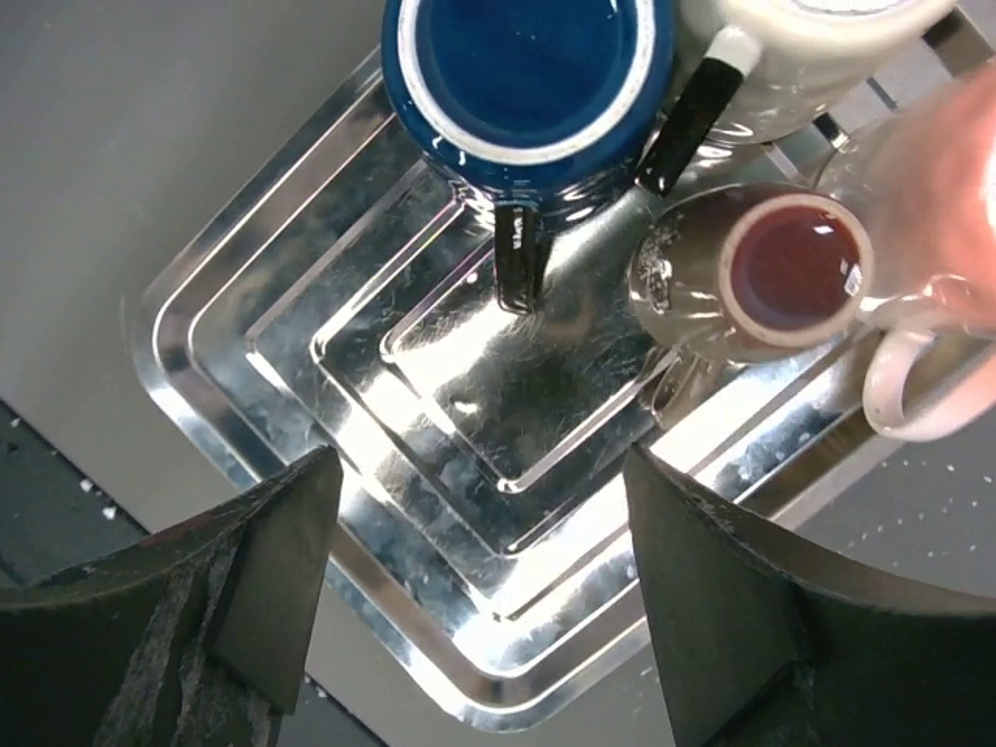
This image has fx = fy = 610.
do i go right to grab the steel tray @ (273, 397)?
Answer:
no
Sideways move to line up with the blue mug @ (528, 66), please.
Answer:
0.5 in right
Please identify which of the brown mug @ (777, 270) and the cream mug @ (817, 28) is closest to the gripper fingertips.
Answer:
the brown mug
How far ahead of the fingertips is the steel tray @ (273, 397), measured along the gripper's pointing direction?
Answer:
3.5 in
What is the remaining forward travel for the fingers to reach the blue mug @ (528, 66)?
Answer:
3.6 in
